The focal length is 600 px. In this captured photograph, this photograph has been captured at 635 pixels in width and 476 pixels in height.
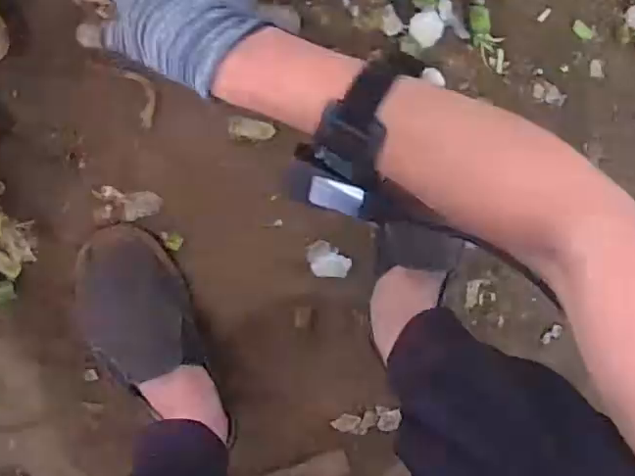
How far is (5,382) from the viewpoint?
0.551 metres

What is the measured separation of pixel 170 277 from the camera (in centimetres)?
50.6

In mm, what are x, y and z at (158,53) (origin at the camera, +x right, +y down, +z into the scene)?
(-93, -110, 338)

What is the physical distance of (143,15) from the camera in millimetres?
331

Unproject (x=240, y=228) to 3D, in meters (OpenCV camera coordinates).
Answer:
(-0.068, -0.009, 0.529)

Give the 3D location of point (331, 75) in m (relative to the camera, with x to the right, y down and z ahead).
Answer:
(0.010, -0.094, 0.344)

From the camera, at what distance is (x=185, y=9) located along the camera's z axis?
1.074 feet

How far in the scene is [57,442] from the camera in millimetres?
588

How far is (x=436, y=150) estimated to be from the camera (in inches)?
12.12

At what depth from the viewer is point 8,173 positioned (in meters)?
0.469

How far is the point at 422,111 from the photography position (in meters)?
0.307

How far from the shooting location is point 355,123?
0.310 metres
